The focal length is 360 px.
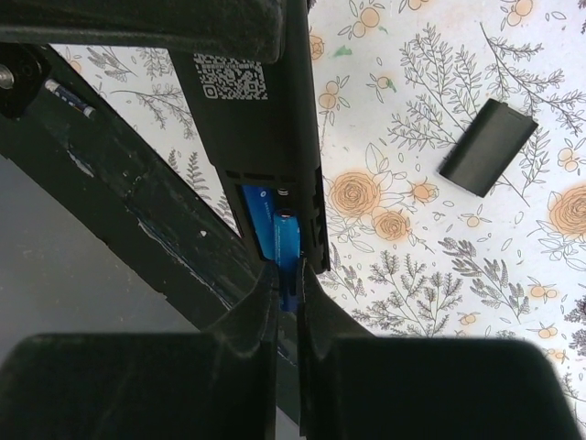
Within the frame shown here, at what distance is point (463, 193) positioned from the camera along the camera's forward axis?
280mm

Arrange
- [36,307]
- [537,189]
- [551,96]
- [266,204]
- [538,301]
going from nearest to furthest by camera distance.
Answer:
[266,204] → [551,96] → [537,189] → [538,301] → [36,307]

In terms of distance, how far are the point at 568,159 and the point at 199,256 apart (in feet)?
1.039

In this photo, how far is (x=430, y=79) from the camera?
0.250 meters

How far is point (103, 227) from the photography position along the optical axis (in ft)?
1.180

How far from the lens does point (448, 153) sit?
10.60 inches

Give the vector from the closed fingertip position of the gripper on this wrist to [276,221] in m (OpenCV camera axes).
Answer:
(-0.005, -0.020, -0.016)

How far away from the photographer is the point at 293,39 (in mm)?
84

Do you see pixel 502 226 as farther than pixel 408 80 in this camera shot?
Yes

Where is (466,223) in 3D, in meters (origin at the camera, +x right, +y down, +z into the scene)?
(0.140, -0.001, 0.290)

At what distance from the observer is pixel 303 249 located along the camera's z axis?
0.481 ft

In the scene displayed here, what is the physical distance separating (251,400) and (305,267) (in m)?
0.069

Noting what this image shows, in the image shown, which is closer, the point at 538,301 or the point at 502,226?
the point at 502,226

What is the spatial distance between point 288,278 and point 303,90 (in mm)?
77

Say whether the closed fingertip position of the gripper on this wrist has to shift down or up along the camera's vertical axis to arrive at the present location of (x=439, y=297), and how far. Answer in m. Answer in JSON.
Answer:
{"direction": "down", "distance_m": 0.047}

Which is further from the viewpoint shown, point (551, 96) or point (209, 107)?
point (551, 96)

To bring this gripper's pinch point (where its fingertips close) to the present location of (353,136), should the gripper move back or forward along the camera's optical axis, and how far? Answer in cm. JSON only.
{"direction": "forward", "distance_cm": 12.7}

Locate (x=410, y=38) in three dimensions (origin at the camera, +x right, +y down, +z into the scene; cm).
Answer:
(7.9, -12.5, 24.1)

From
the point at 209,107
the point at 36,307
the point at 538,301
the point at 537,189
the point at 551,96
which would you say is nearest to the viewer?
the point at 209,107

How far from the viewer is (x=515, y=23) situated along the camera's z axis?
8.94 inches

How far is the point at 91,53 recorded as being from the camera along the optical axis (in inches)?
11.21

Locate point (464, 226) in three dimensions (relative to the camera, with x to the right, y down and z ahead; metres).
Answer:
(0.139, 0.002, 0.291)

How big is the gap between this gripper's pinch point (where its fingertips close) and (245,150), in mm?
57

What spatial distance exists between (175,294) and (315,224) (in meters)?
0.290

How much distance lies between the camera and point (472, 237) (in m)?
0.294

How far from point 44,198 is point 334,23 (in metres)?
0.321
